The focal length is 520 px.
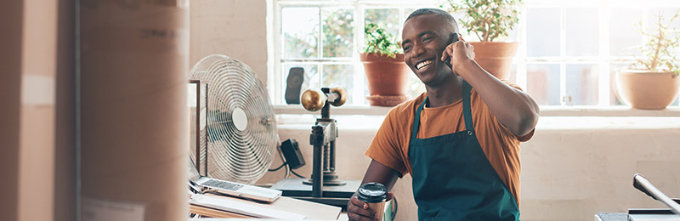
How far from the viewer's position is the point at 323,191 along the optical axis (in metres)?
1.92

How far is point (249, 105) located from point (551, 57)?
1.67 m

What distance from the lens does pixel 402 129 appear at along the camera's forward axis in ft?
6.27

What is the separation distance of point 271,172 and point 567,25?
1719 millimetres

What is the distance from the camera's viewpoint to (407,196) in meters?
2.47

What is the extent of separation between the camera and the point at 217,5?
8.36 feet

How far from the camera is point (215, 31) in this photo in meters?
2.56

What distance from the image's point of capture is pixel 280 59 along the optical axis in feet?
9.27

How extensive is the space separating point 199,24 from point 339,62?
751 mm

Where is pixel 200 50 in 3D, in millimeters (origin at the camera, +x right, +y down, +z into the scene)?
(-684, -293, 2568)

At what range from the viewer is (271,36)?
2723 millimetres

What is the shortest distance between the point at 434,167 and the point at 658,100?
140 cm

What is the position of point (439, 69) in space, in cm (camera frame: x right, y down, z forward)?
(35, -14, 182)

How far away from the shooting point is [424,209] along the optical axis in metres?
1.78

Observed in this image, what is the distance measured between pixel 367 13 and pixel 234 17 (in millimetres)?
711

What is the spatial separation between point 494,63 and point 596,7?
78cm

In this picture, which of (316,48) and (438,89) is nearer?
(438,89)

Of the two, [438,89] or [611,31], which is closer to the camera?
[438,89]

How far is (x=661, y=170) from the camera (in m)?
2.42

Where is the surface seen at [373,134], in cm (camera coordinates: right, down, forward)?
(16, 11, 247)

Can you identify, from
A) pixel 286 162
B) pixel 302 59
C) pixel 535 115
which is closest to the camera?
pixel 535 115

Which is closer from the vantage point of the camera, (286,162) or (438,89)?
(438,89)

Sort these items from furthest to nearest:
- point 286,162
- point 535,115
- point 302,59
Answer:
point 302,59
point 286,162
point 535,115
